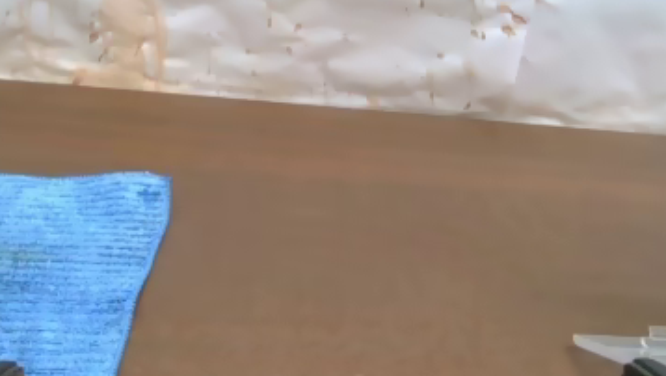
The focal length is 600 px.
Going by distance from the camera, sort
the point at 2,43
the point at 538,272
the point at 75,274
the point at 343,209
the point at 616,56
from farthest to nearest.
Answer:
the point at 616,56
the point at 2,43
the point at 343,209
the point at 538,272
the point at 75,274

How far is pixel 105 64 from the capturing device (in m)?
0.584

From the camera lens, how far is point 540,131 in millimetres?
641

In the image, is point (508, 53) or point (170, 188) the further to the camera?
point (508, 53)

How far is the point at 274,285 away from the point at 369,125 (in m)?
0.261

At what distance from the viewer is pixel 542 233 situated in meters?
0.471

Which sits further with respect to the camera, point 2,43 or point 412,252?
point 2,43

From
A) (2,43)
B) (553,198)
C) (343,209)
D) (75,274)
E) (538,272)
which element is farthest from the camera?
(2,43)

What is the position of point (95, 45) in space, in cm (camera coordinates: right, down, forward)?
(-23.0, -13.8, 57.3)

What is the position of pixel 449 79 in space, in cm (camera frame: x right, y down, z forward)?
(11.9, -11.2, 62.5)

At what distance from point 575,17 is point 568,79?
0.064m

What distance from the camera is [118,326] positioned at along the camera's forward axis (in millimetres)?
322

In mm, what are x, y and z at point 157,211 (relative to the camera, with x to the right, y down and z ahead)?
(-121, 16, 411)

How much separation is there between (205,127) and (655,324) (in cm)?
38.3

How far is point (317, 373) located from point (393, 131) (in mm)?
319

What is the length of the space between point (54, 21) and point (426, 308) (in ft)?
1.429

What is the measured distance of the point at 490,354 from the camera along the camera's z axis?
0.353 metres

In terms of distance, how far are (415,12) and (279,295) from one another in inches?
13.50

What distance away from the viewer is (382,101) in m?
0.632

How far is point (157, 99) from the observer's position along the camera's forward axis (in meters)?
0.582

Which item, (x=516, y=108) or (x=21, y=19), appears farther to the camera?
(x=516, y=108)

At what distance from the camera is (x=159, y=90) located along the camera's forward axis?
602 millimetres

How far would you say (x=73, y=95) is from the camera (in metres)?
0.566
